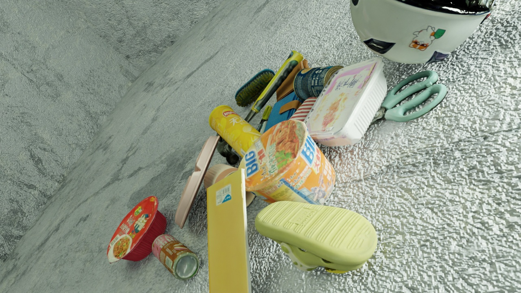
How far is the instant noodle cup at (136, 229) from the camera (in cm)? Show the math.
Edge pixels: (155, 196), (110, 263)
Real span across the view ≈ 21.0 cm
Span in pixels = √((155 - 110)² + (263 - 196)²) = 81 px
Focal length ≈ 370 px
Depth = focal length · real span / span in pixels = 370 · 21.0 / 81 = 95.9 cm
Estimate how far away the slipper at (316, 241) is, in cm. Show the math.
Edge pixels: (255, 227), (377, 243)
Real span across the view ≈ 17.6 cm
Span in pixels = √((377 - 255)² + (243 - 227)²) = 123 px
Depth = focal length · real span / span in pixels = 370 · 17.6 / 123 = 52.9 cm
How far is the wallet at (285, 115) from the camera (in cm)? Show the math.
Edge pixels: (266, 124), (301, 101)
Real span across the view ≈ 10.0 cm
Span in pixels = √((301 - 266)² + (124 - 101)²) = 42 px
Depth = focal length · real span / span in pixels = 370 · 10.0 / 42 = 88.1 cm
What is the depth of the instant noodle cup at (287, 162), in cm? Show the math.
Edge pixels: (240, 166), (332, 166)
Real span across the view ≈ 16.0 cm
Span in pixels = 332 - 240 = 92 px
Depth = focal length · real span / span in pixels = 370 · 16.0 / 92 = 64.3 cm
